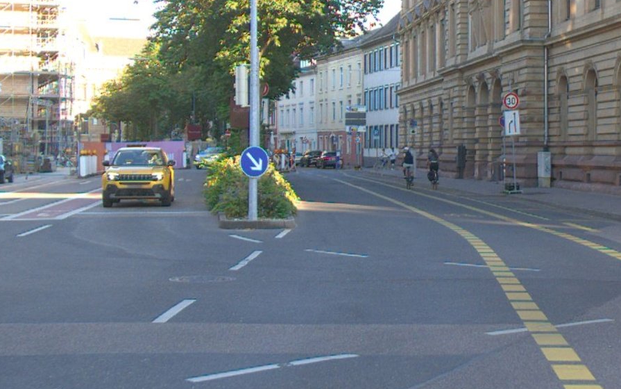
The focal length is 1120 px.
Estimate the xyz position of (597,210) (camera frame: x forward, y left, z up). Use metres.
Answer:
(29.91, -7.78, -0.44)

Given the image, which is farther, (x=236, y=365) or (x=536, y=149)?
(x=536, y=149)

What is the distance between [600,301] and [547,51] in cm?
3480

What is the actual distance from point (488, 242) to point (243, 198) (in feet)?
22.2

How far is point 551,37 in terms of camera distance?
148ft

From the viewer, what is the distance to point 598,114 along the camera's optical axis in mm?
39038

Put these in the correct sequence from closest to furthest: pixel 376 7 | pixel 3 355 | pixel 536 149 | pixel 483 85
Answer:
pixel 3 355, pixel 376 7, pixel 536 149, pixel 483 85

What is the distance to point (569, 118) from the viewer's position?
139ft

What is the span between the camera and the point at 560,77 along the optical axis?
4382 centimetres

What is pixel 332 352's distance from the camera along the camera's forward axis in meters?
8.90

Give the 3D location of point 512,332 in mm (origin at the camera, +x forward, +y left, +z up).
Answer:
(9602, -1741, -1137)

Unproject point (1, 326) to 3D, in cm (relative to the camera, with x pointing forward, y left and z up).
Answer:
(1020, 268, -109)

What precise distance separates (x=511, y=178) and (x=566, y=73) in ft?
20.0

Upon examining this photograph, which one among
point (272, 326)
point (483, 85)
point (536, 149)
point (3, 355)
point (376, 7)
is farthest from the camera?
point (483, 85)

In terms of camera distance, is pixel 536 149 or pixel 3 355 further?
pixel 536 149

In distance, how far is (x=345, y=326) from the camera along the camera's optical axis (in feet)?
33.3

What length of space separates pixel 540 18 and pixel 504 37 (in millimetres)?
6888

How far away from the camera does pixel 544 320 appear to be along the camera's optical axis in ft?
33.7

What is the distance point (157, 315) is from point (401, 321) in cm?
230

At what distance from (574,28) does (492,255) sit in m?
27.4

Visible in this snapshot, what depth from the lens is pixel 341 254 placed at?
56.2 ft

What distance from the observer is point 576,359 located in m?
8.39
